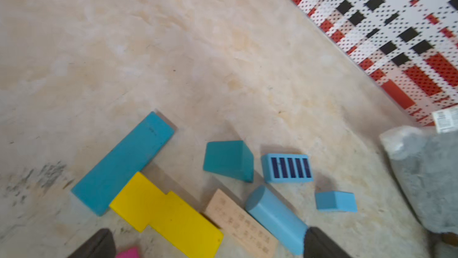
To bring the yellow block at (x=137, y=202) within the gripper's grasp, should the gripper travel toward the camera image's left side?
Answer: yes
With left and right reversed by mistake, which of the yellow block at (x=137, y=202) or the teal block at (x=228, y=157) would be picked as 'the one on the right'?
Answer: the yellow block
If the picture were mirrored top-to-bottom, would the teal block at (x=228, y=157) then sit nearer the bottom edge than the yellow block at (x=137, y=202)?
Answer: yes
